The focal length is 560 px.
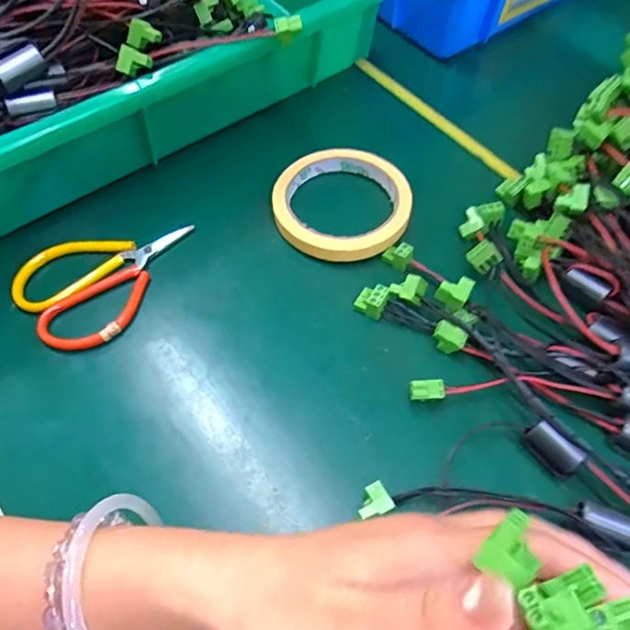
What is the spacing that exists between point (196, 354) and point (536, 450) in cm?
20.1

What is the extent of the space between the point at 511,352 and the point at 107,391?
0.778 feet

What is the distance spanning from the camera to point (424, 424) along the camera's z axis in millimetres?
325

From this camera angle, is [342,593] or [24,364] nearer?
[342,593]

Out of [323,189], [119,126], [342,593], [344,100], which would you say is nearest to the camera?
[342,593]

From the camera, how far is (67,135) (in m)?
0.334

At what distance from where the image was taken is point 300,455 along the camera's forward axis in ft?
1.009

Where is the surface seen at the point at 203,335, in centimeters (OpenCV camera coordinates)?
(-6.9, 1.3, 34.6)

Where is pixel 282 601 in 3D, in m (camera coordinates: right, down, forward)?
(-0.010, 0.088, 0.173)

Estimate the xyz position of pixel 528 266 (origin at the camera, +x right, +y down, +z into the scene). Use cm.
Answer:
(13.9, -3.1, 36.5)

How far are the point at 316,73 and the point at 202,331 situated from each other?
0.799 ft

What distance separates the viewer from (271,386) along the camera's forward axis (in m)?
0.329

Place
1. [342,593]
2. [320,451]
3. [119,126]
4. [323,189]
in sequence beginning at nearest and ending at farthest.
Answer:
[342,593] < [320,451] < [119,126] < [323,189]

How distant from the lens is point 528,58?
0.601m

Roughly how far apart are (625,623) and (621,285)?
9.43 inches

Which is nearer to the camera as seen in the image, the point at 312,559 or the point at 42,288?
the point at 312,559

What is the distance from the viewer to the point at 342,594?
0.165m

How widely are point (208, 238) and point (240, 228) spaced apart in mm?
23

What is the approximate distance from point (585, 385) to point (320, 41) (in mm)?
304

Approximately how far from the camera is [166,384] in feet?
1.069

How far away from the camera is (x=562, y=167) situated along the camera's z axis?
38.8 cm

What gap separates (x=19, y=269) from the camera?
0.358 m

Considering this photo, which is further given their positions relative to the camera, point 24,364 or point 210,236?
point 210,236
